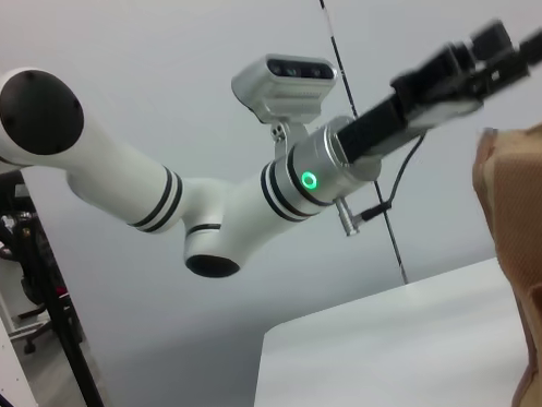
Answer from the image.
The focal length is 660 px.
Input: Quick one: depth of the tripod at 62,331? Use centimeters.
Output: Around 161.3 centimeters.
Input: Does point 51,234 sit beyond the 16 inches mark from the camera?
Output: Yes.
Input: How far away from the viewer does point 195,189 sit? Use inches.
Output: Roughly 23.7 inches.
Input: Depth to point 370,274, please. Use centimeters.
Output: The depth is 83.7 centimeters.
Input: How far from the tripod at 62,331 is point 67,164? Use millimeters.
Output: Roughly 1204 millimeters.
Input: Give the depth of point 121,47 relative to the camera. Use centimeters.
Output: Its depth is about 80.6 centimeters.
